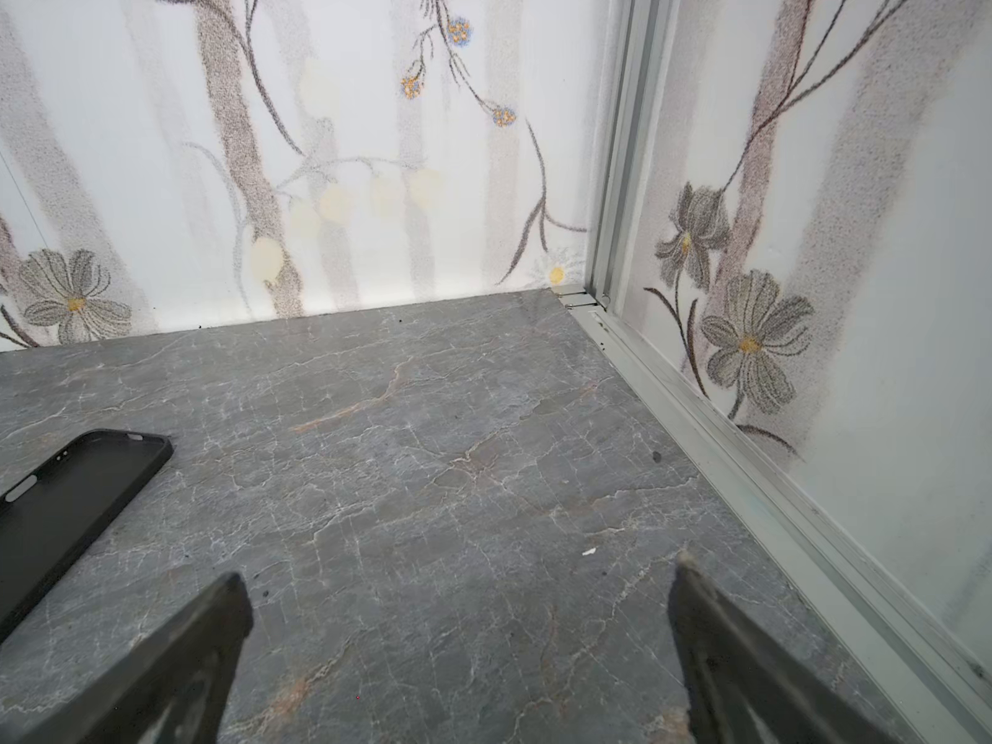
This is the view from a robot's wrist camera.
gap fingertips the black phone case located at (3, 559): 0.30 m
